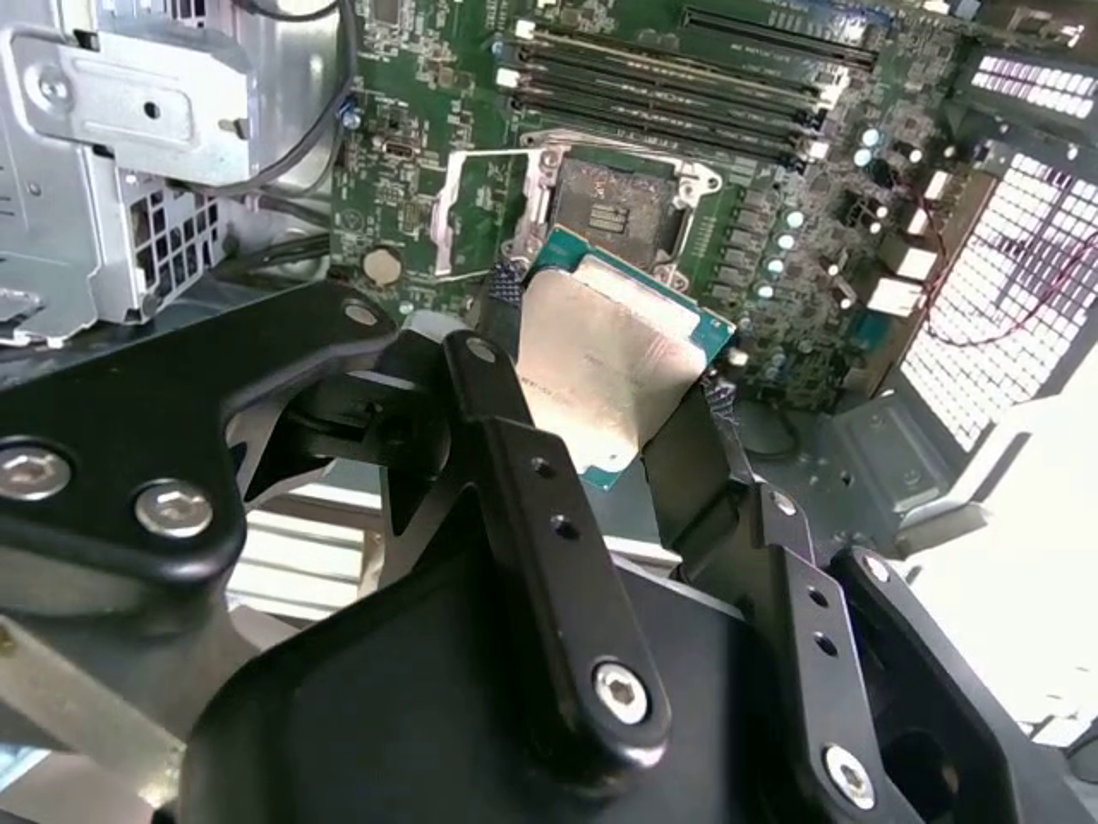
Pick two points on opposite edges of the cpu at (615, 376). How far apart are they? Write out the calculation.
True size ≈ 3.8 cm
Opposite edges: (522, 320), (673, 411)
Size in pixels = √((673 − 522)² + (411 − 320)²) = 176 px
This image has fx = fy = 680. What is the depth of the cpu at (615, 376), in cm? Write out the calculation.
Distance = focal length × true size / size in pixels = 680 × 3.8 / 176 = 14.7 cm
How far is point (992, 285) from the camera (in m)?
0.29
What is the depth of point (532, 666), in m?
0.07
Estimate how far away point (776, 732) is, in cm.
7.1
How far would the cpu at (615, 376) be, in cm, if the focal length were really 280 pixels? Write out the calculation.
Distance = focal length × true size / size in pixels = 280 × 3.8 / 176 = 6.0 cm
